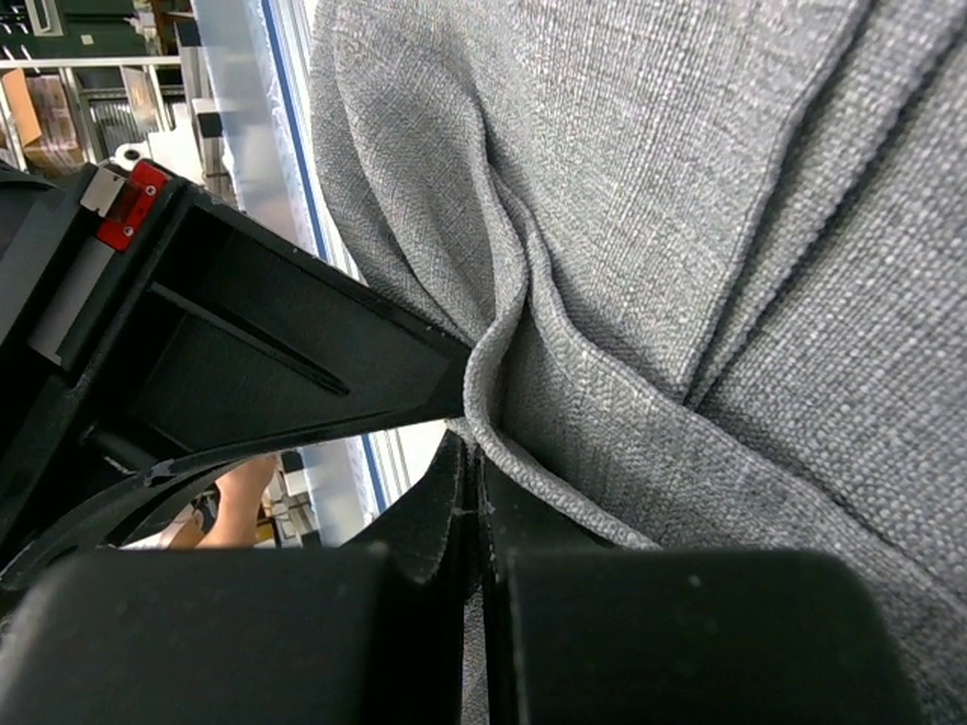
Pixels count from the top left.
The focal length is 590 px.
**Question:** How far are the gripper fingertips from the cloth @ <683, 215>?
**Answer:** 8.2 cm.

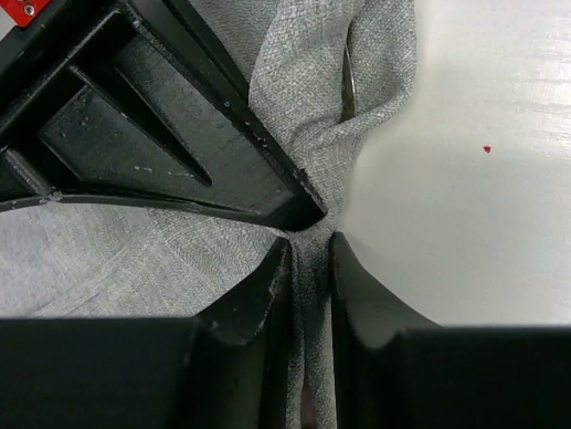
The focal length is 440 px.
**Question:** How far are the gripper fingertips from the cloth @ <66, 272>?
**Answer:** 15.7 cm.

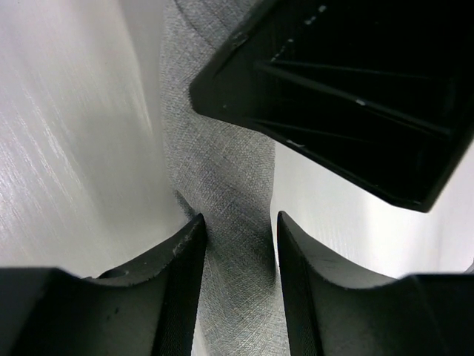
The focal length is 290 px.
**Question:** How far are the gripper fingertips from the grey napkin @ <219, 162>?
**Answer:** 3.6 cm.

